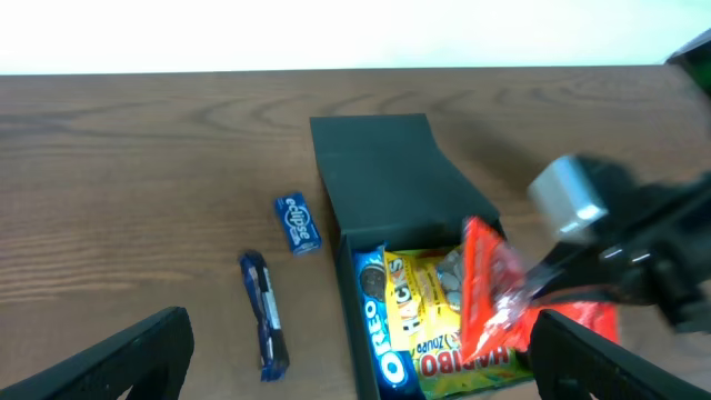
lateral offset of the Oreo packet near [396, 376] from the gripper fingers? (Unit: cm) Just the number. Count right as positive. 3.9
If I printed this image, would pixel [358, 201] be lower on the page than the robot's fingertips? no
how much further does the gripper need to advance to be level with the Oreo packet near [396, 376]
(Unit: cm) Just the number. 18.2
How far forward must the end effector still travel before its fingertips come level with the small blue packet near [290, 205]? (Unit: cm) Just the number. 34.7
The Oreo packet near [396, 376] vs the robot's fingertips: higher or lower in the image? lower
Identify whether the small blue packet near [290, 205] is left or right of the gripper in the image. left
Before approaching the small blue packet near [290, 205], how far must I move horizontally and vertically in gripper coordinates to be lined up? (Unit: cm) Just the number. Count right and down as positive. [-8.9, 13.9]
